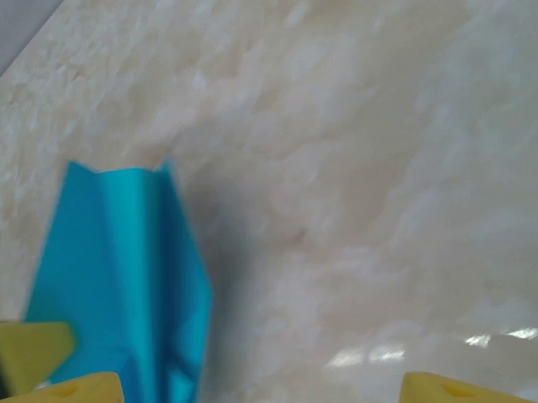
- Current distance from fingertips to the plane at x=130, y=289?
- 0.112 metres
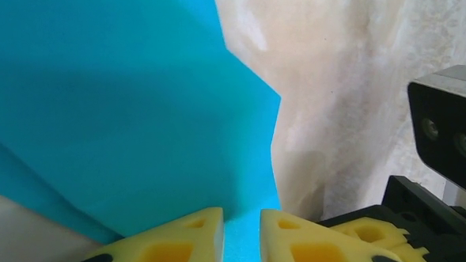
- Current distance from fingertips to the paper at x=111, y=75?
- 0.057 metres
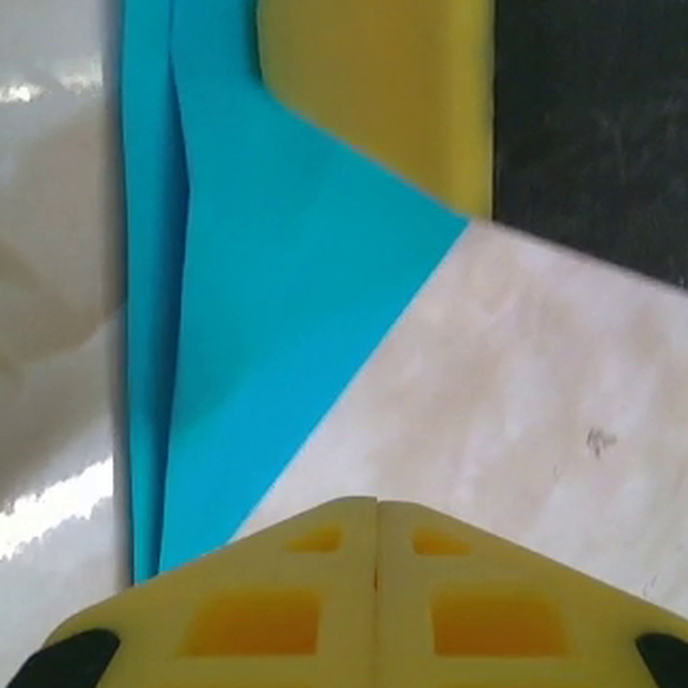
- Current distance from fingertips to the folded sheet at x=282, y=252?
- 0.045 metres
